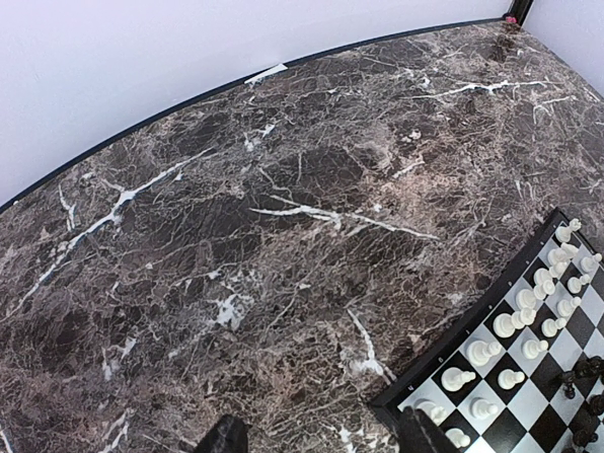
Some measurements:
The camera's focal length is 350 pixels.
Operator: What is the depth value of the board at x=517, y=445 (centimeters)? Leave out the unit.
Robot: 20.8
Operator: How much do I need to move up or down, in my own frame, to center the gripper on the board at x=517, y=445 (centimeters)? Leave out the unit. Use signs: + is down.
Robot: +14.1
Operator: Which way to the board at x=517, y=445 from the tool tip, left or right?
Robot: right
